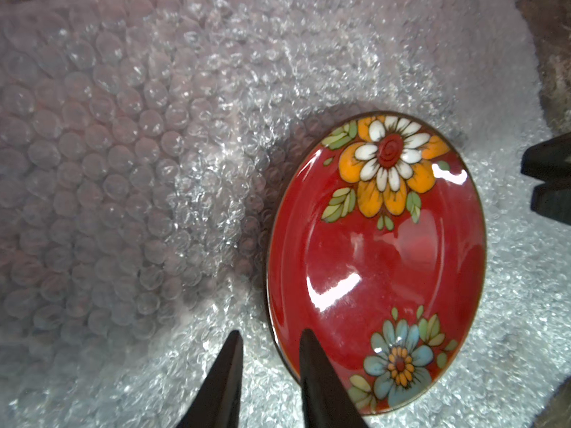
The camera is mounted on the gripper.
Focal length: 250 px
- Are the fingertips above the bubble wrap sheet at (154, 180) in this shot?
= no
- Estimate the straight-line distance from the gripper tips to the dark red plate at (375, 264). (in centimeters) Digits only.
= 8.6
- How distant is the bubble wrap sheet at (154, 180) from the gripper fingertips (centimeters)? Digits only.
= 8.5
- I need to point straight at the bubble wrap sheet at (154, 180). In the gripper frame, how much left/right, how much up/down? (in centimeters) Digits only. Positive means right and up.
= -5.5, 4.4
